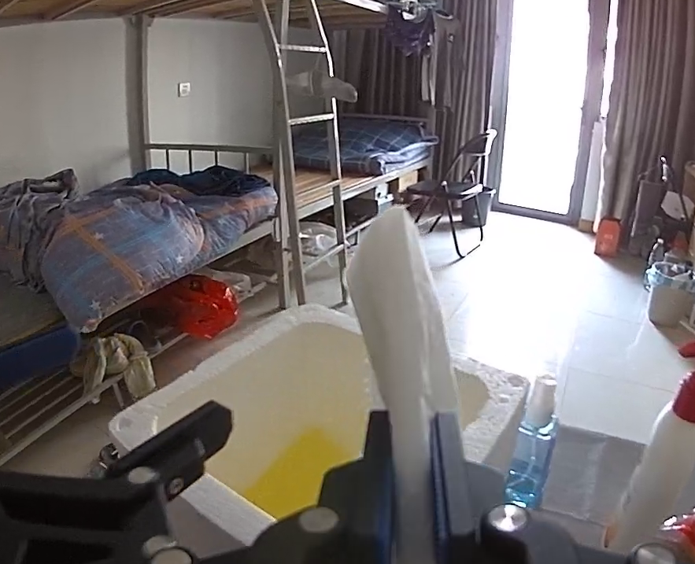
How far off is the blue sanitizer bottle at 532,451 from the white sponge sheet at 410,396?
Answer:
0.28m.
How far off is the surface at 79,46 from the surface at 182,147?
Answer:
0.80m.
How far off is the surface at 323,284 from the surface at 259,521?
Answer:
2.32m.
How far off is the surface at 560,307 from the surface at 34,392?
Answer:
2.45m.
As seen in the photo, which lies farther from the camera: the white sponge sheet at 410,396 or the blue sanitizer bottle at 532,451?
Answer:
The blue sanitizer bottle.
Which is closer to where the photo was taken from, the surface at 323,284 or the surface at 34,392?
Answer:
The surface at 34,392.
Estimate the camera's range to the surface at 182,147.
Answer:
2.31m.
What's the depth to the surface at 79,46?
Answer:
1.91m.
